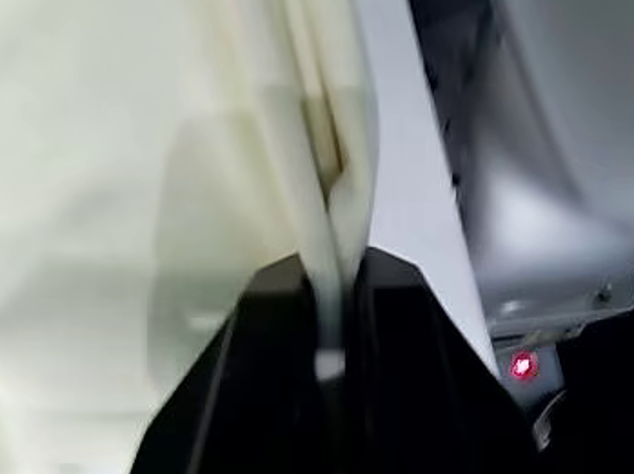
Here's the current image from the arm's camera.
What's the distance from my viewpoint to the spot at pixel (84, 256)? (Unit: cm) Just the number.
11.6

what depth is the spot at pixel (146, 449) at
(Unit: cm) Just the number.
6.4

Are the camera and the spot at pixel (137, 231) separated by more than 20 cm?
no

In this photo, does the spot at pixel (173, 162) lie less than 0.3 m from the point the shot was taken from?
yes

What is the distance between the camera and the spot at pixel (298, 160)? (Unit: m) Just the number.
0.087

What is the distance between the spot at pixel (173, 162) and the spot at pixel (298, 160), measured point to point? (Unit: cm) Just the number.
3.7

